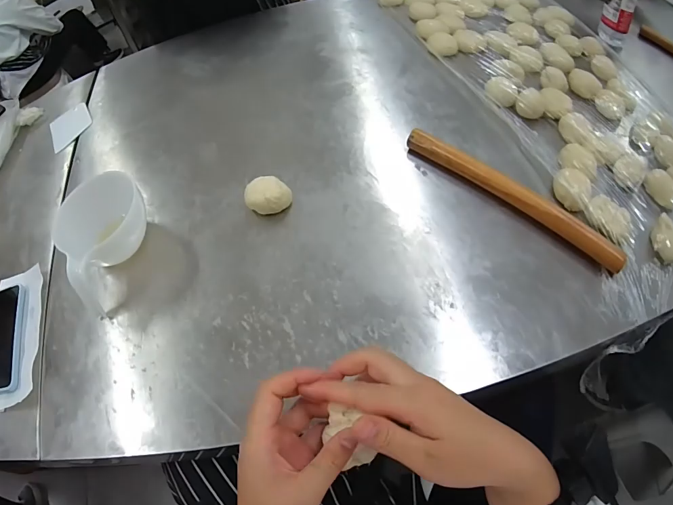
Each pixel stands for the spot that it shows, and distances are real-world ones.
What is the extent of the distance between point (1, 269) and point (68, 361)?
240 millimetres

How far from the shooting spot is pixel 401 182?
0.479m

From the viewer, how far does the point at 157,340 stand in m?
0.400

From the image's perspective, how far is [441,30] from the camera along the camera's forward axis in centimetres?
61.2

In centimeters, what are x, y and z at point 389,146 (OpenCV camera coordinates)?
(6.9, -13.2, 51.0)

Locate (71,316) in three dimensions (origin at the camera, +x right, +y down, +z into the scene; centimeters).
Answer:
(-32.0, 7.7, 42.5)

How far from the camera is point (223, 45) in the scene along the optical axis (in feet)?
2.313

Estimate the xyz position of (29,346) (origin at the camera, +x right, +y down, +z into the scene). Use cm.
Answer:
(-37.3, 11.4, 39.8)

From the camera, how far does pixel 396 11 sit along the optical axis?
2.223 ft

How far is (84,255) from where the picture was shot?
0.385 meters

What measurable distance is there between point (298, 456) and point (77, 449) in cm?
26.6

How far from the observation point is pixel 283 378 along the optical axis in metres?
0.255

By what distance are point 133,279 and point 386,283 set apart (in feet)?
0.944

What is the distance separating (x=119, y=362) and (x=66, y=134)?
0.478 m

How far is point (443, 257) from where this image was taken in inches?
16.64

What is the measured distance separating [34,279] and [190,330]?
0.251 meters

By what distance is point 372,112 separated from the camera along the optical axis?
1.786 ft
